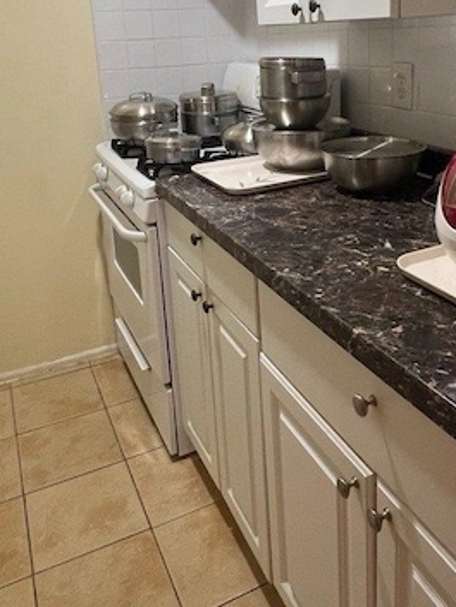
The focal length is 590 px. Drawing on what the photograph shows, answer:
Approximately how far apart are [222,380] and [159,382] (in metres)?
0.52

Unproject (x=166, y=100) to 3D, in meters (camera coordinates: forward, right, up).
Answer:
(2.15, -0.23, 0.78)

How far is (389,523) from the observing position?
90cm

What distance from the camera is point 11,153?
2.23m

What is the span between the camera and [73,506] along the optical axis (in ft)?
6.36

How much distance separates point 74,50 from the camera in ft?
7.05

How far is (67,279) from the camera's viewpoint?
250 cm

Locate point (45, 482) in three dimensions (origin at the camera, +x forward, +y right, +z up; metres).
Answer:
(2.04, -0.56, -0.52)

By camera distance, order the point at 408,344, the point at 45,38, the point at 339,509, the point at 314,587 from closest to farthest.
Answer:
1. the point at 408,344
2. the point at 339,509
3. the point at 314,587
4. the point at 45,38

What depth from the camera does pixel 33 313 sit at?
2.50 metres

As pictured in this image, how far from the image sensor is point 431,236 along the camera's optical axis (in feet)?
3.64

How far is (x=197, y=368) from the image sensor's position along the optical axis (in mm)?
1660

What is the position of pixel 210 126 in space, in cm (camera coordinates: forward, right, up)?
(210, -6, 67)

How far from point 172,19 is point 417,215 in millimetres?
1535

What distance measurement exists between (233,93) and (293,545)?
1614 mm

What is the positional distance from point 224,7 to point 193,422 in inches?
64.1

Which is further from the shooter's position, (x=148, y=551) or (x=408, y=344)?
(x=148, y=551)

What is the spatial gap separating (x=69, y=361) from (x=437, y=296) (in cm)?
199

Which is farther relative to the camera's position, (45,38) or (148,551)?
(45,38)

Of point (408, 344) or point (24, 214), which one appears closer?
point (408, 344)

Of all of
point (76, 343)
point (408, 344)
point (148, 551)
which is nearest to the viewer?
point (408, 344)

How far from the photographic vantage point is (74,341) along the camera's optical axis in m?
2.61

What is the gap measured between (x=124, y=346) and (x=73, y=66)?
3.60 feet
